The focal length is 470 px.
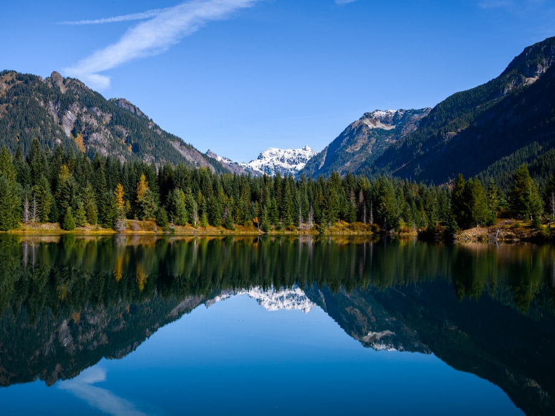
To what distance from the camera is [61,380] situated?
16.9m

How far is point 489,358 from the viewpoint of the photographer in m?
19.1

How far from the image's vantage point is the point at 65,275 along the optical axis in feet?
127

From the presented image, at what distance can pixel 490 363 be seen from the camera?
60.9 feet

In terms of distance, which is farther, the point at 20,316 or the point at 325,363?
the point at 20,316

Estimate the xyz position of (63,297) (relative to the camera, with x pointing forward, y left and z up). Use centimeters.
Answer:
(2982, 1361, -570)

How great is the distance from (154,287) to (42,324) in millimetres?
12480

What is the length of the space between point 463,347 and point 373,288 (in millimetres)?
16531

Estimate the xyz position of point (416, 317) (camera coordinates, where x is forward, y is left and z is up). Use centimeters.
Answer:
(2703, -805, -635)

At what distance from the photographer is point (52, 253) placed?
57.5 metres

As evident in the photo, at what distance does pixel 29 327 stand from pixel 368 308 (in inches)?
759

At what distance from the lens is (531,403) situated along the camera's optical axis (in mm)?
14731

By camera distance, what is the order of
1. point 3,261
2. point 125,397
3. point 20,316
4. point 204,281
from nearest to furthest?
point 125,397 < point 20,316 < point 204,281 < point 3,261

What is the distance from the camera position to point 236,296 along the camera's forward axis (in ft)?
114

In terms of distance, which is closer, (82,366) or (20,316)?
(82,366)

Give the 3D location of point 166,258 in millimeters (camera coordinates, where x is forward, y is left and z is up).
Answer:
(57334, 13633, -6143)

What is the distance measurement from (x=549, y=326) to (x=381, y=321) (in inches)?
328

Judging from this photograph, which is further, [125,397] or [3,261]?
[3,261]

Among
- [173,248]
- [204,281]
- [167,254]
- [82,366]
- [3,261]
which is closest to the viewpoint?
[82,366]

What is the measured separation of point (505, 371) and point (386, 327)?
8.06m

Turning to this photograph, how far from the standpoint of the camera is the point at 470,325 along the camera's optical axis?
23.9 m

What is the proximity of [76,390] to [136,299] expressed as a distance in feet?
49.4

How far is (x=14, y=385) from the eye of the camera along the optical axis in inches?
639
